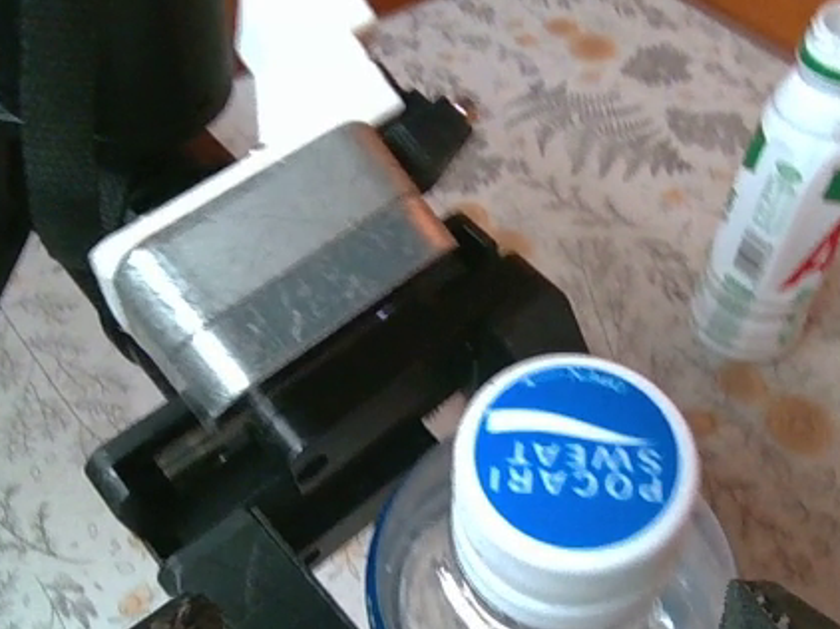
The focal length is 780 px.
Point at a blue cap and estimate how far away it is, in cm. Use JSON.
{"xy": [574, 460], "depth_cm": 8.8}
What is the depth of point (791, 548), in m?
0.391
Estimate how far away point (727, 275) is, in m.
0.414
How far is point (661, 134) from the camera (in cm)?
58.9
